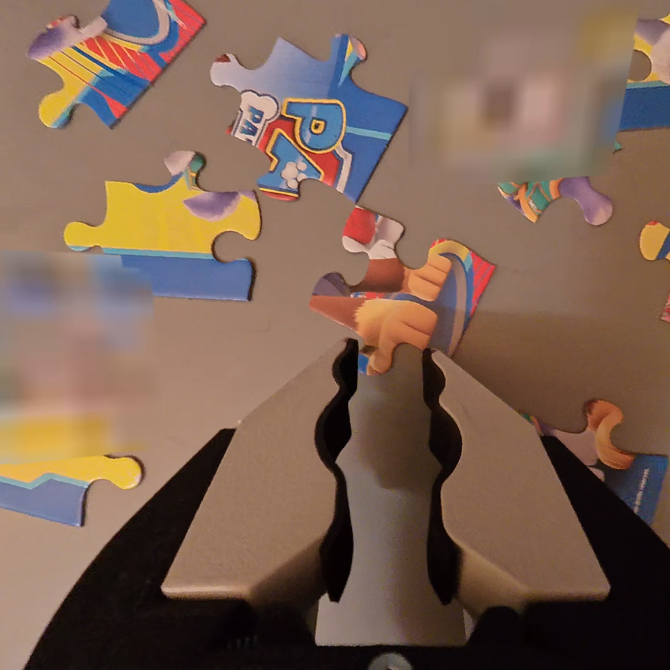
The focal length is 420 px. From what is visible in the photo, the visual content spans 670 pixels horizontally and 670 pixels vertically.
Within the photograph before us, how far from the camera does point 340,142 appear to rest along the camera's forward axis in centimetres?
17.8

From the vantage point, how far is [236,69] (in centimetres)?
19.0

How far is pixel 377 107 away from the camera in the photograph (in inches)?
6.97

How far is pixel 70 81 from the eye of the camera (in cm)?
20.0

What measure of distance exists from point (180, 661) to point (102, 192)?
0.181m

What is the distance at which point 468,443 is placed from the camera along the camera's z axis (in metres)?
0.087

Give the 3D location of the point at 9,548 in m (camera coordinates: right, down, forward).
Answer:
(-0.123, 0.085, 0.174)

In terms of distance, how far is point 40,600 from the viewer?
169 mm

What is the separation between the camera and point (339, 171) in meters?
0.176

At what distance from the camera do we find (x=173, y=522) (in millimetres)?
75

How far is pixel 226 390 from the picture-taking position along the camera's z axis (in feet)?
0.558

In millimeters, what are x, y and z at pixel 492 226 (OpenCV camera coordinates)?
(62, -40, 162)

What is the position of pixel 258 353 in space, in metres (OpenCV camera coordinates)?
(-0.027, 0.009, 0.170)
